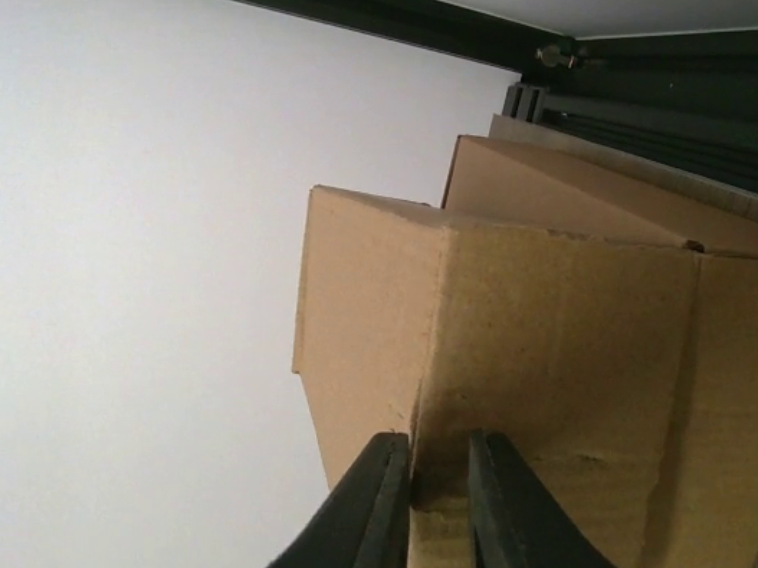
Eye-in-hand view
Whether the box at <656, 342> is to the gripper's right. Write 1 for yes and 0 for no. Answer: 1
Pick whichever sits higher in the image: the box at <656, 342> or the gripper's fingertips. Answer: the box at <656, 342>
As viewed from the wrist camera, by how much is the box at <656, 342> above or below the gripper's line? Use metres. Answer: 0.014 metres up
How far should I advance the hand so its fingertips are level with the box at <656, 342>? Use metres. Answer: 0.016 metres
